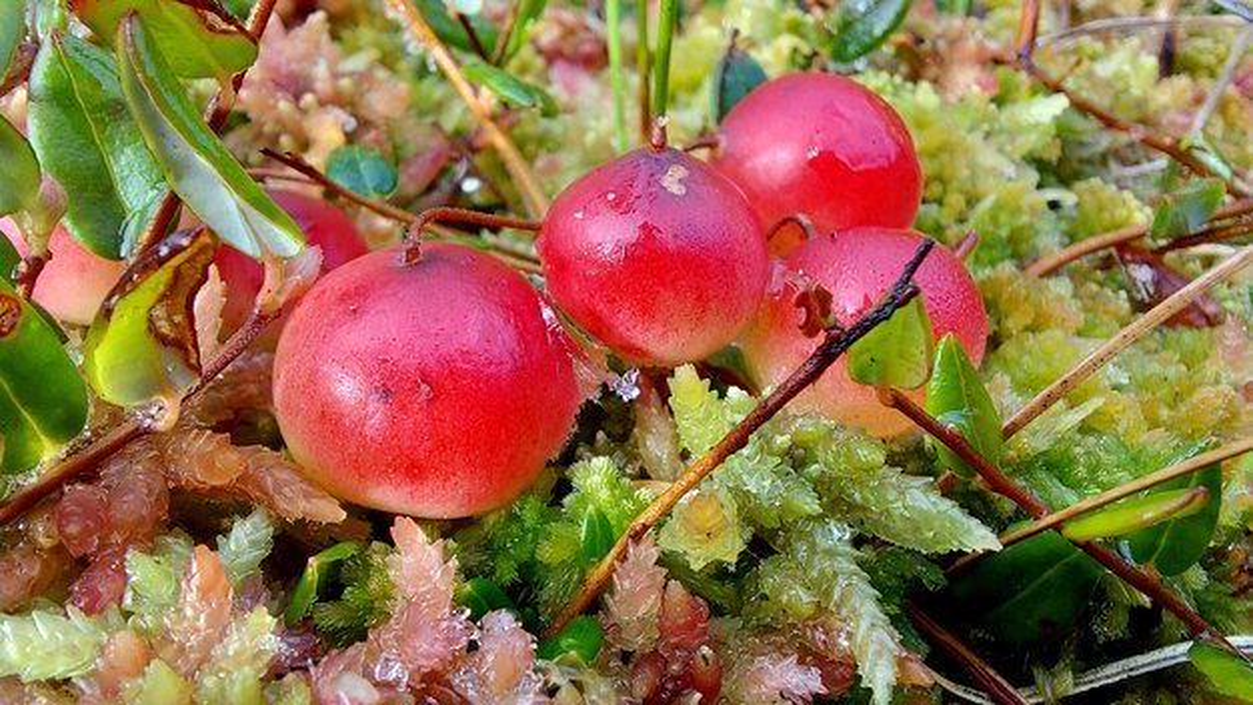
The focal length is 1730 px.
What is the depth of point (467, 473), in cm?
7.0
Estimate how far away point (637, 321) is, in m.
0.073
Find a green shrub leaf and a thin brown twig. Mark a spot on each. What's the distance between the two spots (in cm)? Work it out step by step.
Green shrub leaf: pixel (199, 155), depth ~ 6.4 cm
Thin brown twig: pixel (743, 435), depth ~ 6.8 cm
Difference across the image ~ 2.3 cm
Depth difference = 6.8 - 6.4 = 0.4 cm
Straight-line distance = sqrt(difference across the image**2 + depth difference**2) = sqrt(2.3**2 + 0.4**2) = 2.3 cm
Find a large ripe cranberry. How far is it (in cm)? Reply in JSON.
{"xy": [423, 383], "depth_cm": 6.8}
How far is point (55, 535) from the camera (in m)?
0.071
